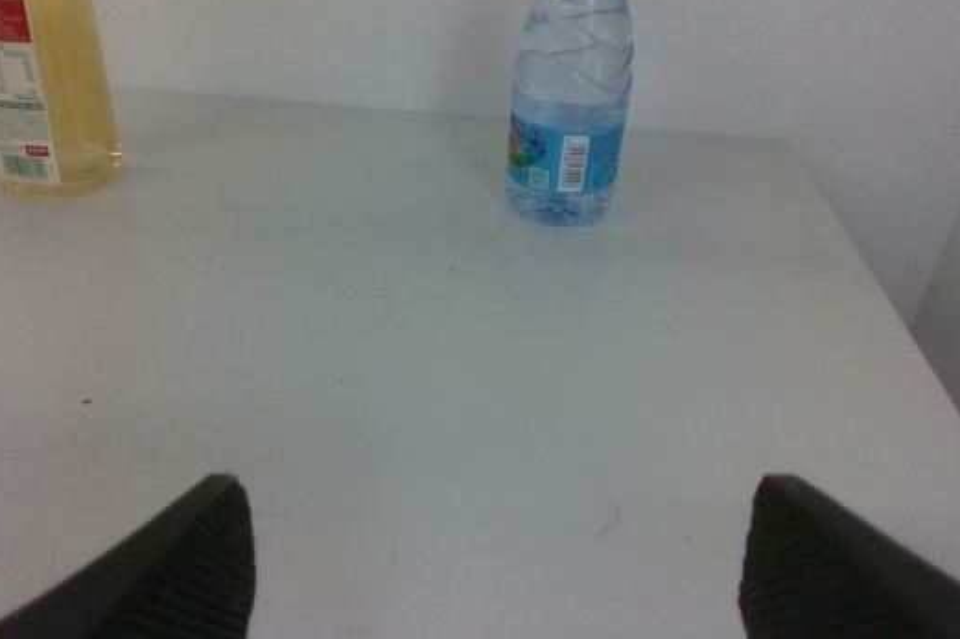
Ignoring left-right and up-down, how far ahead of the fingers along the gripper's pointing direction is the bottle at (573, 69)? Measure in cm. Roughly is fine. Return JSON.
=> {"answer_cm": 35}
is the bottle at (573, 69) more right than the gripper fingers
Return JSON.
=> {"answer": true}
